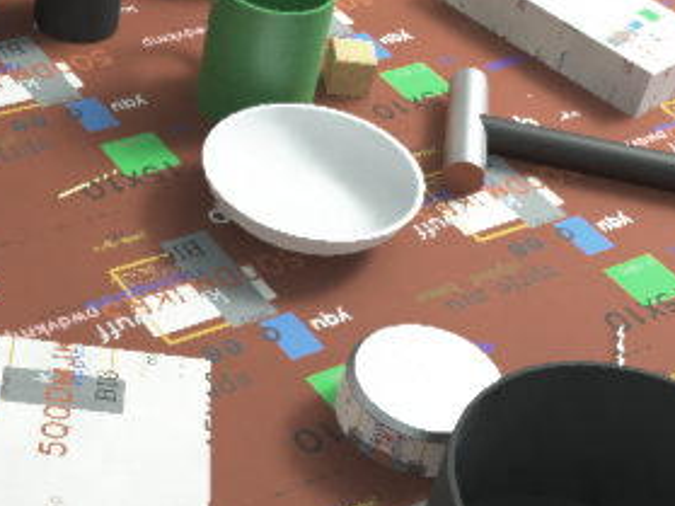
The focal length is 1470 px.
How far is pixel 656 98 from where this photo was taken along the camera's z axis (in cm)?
108.1

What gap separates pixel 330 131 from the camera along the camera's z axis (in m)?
0.947

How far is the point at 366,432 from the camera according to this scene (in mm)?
754

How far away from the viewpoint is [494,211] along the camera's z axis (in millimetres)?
956

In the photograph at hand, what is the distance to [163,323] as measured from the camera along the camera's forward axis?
812 mm

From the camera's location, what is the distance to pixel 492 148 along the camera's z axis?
990mm

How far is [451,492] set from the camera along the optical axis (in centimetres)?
63.1
